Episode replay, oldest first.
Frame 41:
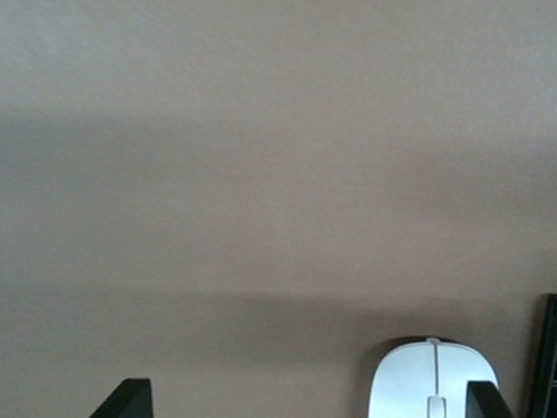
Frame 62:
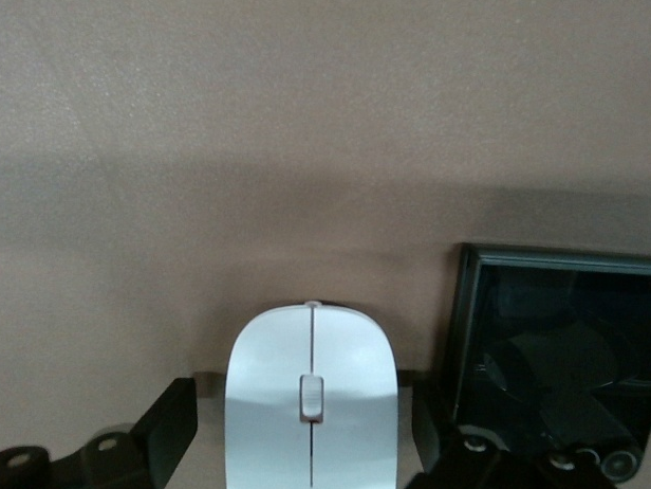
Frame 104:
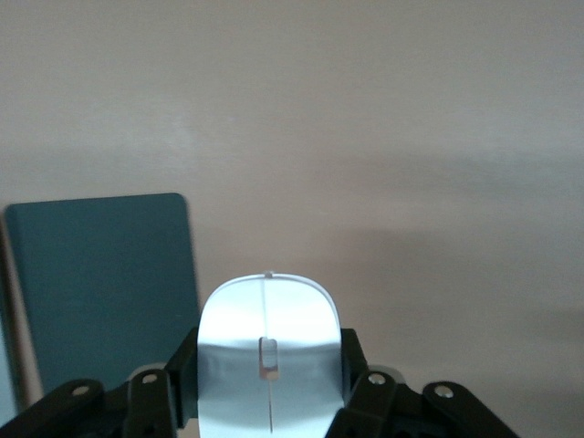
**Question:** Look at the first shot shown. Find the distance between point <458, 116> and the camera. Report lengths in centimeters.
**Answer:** Around 21.3 centimeters

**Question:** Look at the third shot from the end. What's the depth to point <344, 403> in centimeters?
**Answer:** Around 24.2 centimeters

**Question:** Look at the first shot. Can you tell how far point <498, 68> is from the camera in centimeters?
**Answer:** Around 20.8 centimeters

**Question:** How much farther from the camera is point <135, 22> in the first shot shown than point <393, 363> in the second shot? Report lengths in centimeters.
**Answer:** 9.6 centimeters

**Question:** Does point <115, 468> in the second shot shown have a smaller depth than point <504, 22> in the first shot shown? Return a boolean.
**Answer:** True

